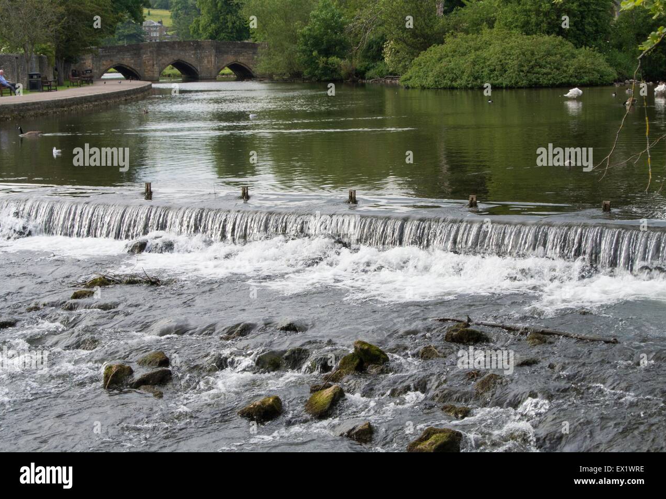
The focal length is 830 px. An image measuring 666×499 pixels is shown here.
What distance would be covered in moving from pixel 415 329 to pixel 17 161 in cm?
1981

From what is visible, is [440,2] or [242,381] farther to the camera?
[440,2]

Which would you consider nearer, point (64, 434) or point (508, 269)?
point (64, 434)

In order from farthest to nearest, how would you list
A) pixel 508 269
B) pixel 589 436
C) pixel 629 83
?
1. pixel 629 83
2. pixel 508 269
3. pixel 589 436

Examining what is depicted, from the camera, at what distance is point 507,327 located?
12613 mm

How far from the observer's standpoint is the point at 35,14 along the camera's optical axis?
52.7 metres

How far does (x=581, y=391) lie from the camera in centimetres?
1049

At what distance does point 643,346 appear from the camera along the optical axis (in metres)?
11.7

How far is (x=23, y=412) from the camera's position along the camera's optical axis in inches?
417

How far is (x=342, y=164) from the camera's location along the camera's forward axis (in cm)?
2503

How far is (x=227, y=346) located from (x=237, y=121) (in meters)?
28.5

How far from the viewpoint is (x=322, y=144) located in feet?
97.9

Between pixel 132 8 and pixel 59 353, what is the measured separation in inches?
2840

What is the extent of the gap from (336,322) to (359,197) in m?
7.02

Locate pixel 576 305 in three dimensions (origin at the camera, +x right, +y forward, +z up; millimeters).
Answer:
(3979, 13607, -923)

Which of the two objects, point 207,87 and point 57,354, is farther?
point 207,87

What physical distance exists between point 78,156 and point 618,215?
18.9m

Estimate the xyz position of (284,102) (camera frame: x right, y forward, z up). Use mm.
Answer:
(-3019, 52153, 9219)

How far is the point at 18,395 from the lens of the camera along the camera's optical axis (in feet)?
36.5

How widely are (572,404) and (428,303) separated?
4.30 m

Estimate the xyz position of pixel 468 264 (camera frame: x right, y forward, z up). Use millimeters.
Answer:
(2578, 15878, -283)

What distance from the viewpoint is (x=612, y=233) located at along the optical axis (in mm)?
15405

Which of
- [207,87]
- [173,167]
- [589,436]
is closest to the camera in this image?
[589,436]
